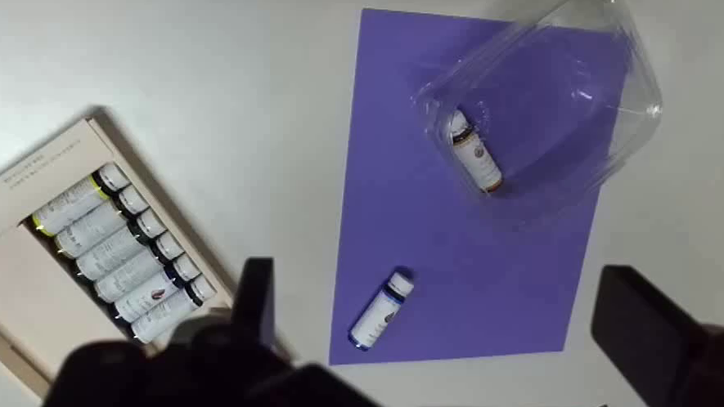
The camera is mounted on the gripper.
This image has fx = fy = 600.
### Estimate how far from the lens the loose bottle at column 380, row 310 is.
21.7 in

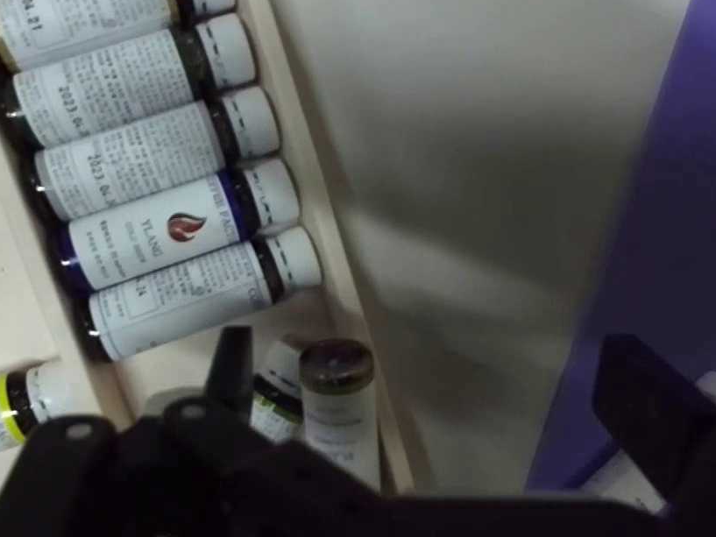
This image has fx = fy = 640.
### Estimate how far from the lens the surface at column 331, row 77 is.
9.2 in

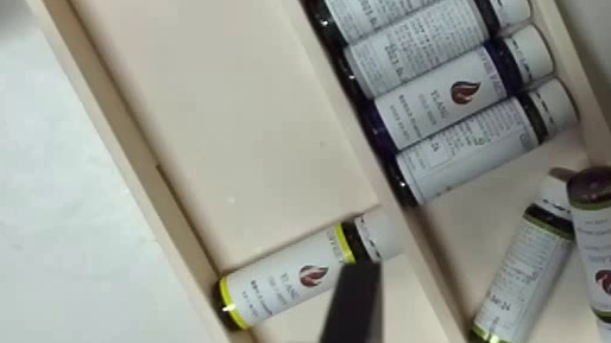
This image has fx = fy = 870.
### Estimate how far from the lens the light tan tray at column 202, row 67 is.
14.8 in

